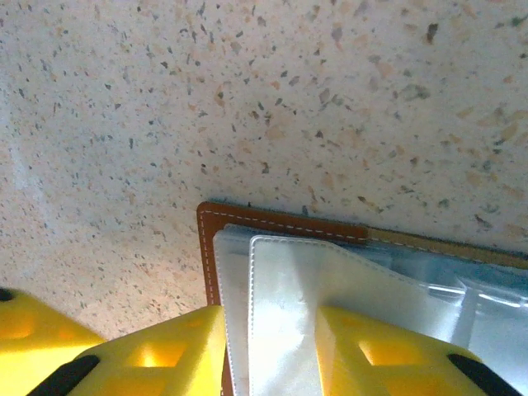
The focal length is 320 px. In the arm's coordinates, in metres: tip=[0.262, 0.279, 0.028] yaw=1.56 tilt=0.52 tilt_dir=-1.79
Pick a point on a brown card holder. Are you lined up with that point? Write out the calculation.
Brown card holder: at (213, 216)
Where the gripper would land: (281, 306)
Offset right in the picture ≈ -0.030 m
Offset up in the picture ≈ 0.022 m
Picture right, in the arm's axes = (cos(yaw), sin(yaw)) = (cos(1.56), sin(1.56)) = (0.011, 1.000)
Picture up, in the arm's axes = (-sin(yaw), cos(yaw)) = (-1.000, 0.011)
Move = offset right * picture right + offset up * picture up = -0.030 * (0.011, 1.000) + 0.022 * (-1.000, 0.011) = (-0.022, -0.030) m
Goal = tip + move = (0.262, 0.279) + (-0.022, -0.030) = (0.240, 0.249) m
Length of the move = sqrt((-0.022)^2 + (-0.030)^2) = 0.037 m
Lined up (within 0.02 m)? 0.037 >= 0.02, so no
